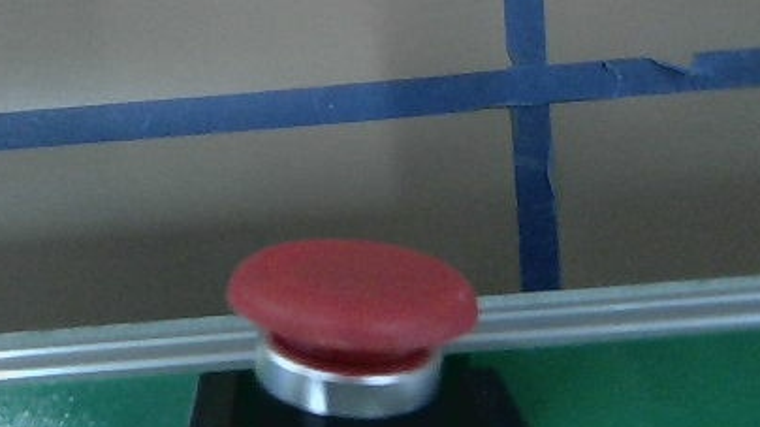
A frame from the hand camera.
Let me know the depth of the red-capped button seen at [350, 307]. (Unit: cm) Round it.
13 centimetres.
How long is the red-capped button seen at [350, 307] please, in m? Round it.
0.04 metres.
